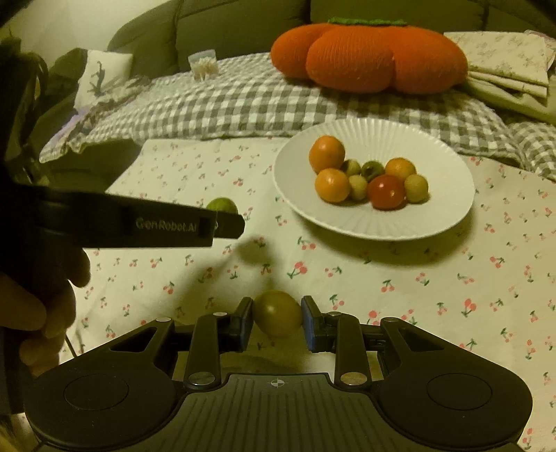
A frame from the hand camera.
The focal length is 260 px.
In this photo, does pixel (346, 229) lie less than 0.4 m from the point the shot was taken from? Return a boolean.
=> True
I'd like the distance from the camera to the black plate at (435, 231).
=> Not in view
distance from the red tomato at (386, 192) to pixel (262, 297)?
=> 0.158 m
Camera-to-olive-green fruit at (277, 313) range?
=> 0.128 m
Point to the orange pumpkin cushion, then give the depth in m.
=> (368, 59), 0.266 m
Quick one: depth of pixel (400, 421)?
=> 0.040 m
